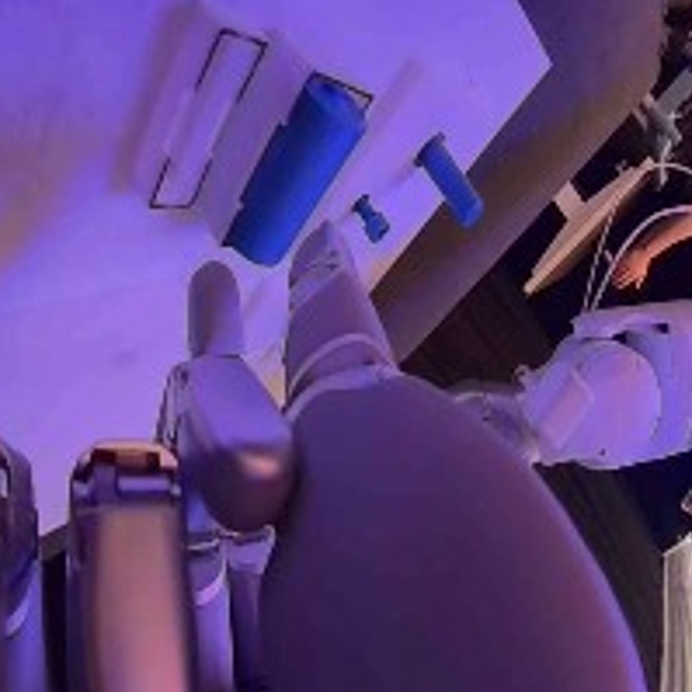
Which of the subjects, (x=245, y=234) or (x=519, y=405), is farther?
(x=519, y=405)

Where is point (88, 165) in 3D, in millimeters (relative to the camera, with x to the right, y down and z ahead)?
(-78, -47, 127)

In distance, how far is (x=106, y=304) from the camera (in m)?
0.180

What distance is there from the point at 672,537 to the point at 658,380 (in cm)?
297.4

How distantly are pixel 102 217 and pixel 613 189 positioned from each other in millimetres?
1718

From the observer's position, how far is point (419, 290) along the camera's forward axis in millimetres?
574

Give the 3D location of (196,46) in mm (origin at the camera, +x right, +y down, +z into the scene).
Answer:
(-40, -67, 117)

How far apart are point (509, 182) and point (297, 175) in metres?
0.378

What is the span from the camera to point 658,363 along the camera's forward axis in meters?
0.367

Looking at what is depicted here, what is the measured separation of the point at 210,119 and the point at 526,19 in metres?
0.204

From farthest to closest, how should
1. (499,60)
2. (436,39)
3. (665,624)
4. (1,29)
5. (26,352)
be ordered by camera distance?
(665,624)
(499,60)
(436,39)
(26,352)
(1,29)

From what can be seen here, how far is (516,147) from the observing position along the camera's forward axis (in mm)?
404

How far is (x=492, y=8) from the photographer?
0.696 feet

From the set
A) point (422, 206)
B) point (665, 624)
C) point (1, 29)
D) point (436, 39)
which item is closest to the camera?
point (1, 29)

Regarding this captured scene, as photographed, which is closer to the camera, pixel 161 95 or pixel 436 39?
pixel 161 95

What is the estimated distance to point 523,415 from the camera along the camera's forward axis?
0.370 m

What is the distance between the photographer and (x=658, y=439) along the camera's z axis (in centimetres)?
37.0

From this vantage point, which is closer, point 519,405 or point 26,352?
point 26,352

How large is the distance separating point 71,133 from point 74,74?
0.016 meters

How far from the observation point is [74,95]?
4.24 inches

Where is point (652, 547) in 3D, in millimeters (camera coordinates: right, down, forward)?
(1901, 929, 2426)

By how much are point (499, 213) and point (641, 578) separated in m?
2.366

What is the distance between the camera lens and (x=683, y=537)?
2475 mm
